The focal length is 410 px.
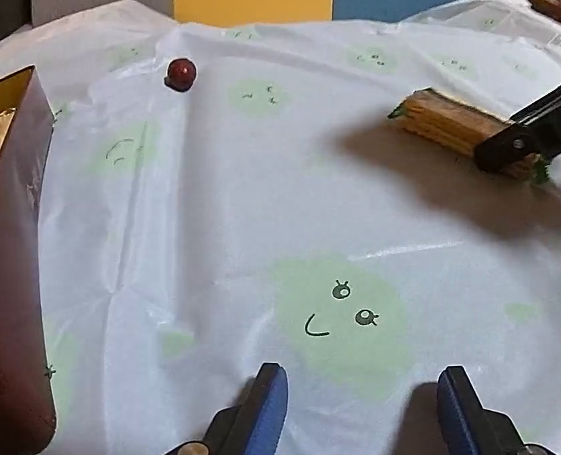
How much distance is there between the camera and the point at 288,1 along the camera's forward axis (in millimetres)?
851

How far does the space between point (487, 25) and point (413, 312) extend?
862 mm

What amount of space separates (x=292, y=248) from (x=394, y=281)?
4.3 centimetres

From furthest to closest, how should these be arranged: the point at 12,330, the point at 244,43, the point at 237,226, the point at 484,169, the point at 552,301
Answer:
1. the point at 244,43
2. the point at 484,169
3. the point at 237,226
4. the point at 552,301
5. the point at 12,330

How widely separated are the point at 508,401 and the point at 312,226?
104 millimetres

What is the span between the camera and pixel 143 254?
0.17 meters

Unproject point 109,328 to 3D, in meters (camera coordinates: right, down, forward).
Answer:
(-0.064, 0.035, 0.140)

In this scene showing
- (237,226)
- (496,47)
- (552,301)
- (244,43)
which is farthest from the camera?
(496,47)

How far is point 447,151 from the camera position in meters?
0.22

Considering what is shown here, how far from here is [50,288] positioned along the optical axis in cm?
15.5

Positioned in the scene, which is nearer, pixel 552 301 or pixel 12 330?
pixel 12 330

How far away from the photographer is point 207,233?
17.5 cm

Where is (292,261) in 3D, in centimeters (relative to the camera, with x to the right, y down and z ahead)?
(0.5, 1.3, 16.0)

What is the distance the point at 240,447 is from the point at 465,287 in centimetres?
10.8

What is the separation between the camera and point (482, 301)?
14.0 centimetres

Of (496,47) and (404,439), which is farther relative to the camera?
(496,47)

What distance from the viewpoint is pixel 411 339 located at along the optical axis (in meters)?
0.13

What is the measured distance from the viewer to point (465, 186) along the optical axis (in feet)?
0.65

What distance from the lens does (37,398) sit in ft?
0.34

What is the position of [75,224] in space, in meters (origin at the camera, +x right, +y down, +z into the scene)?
(-0.101, -0.003, 0.185)

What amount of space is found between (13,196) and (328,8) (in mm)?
901

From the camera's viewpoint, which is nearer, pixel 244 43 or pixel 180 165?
pixel 180 165

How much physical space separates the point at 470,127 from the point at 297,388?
171mm
